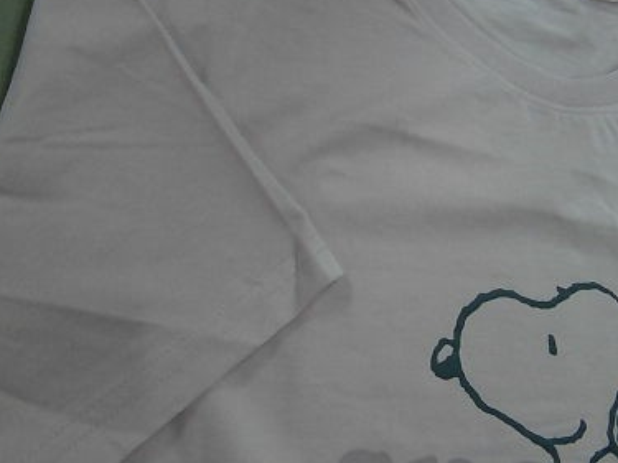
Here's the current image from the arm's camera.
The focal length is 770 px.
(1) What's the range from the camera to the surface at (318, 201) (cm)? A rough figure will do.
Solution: ~30 cm.
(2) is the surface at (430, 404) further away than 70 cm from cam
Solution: Nope.
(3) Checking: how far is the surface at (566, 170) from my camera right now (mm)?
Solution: ~357 mm.
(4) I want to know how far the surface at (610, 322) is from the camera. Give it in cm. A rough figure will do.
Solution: ~34 cm.
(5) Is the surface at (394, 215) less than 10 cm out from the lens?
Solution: Nope.
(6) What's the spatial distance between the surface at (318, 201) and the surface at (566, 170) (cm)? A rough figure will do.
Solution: ~13 cm.
